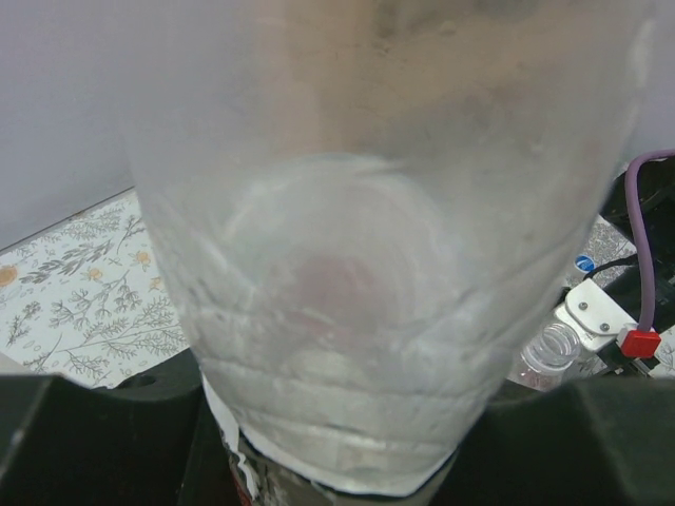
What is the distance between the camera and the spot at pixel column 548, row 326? 313 mm
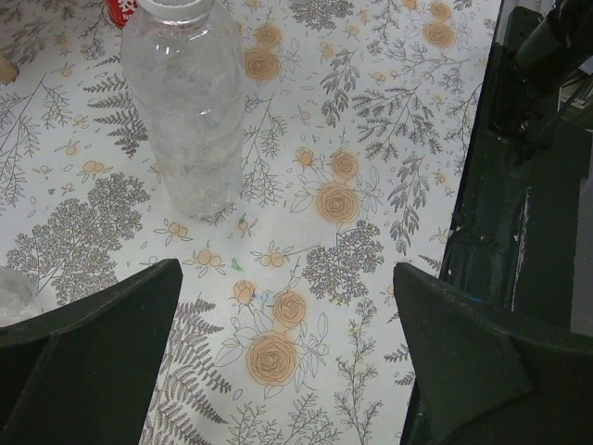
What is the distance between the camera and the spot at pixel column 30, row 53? 352 mm
